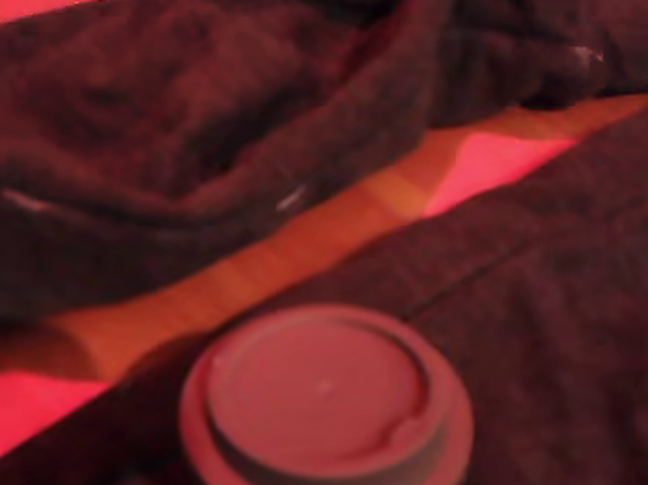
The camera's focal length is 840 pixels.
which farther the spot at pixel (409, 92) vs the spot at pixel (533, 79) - the spot at pixel (533, 79)
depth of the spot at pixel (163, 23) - 206 millimeters
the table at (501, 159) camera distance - 215 millimeters
